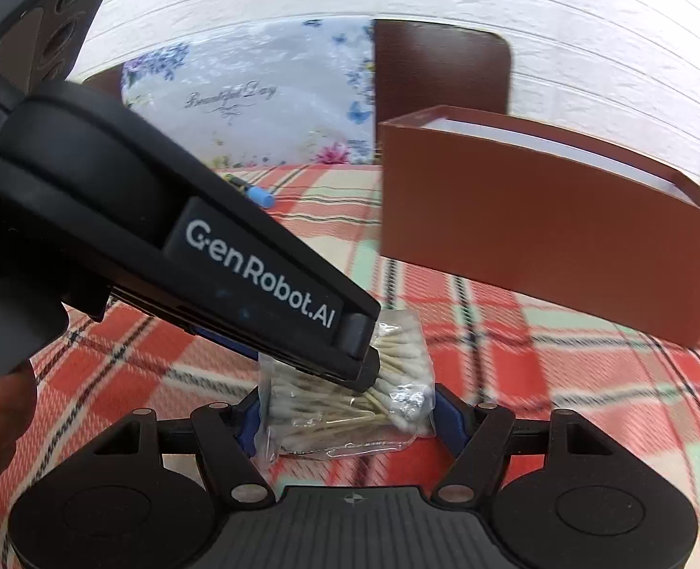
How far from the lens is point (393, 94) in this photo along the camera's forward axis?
1.579ft

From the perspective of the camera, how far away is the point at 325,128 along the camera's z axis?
0.52 meters

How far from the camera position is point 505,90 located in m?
0.45

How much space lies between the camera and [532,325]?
19.9cm

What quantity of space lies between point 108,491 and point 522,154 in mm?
237

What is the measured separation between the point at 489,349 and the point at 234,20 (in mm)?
633

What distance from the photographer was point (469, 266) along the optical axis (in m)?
0.25

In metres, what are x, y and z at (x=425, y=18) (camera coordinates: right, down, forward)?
(0.114, -0.422, 0.427)

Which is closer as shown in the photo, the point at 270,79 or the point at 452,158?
the point at 452,158

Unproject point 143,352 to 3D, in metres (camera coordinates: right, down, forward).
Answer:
(-0.124, 0.039, 0.181)

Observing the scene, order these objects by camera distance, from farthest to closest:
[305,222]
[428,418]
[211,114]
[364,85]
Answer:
[211,114]
[364,85]
[305,222]
[428,418]

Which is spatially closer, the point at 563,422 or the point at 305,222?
the point at 563,422

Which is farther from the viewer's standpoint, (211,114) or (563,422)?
(211,114)

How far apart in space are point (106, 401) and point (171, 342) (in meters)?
0.06

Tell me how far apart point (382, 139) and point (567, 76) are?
0.47 m

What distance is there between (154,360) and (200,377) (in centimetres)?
3.6

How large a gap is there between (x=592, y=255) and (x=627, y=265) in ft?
0.09

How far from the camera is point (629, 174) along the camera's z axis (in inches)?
10.94

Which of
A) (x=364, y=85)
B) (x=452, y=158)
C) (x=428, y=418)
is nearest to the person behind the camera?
(x=428, y=418)

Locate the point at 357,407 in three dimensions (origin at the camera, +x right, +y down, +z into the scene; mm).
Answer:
(2, 42, 114)

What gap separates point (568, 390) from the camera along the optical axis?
15.0 cm

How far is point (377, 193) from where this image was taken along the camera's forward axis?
0.40m

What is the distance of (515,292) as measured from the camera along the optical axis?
0.763 ft
